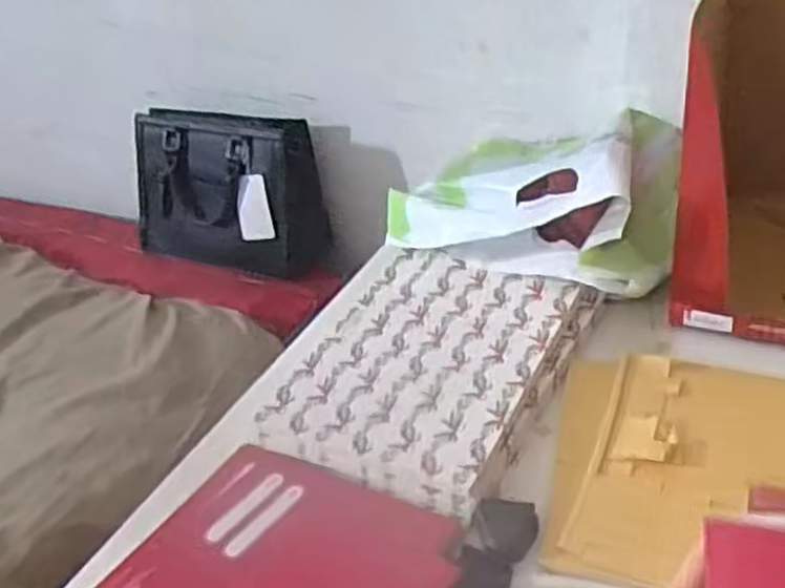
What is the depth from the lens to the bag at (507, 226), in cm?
72.4
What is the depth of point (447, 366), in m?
0.618
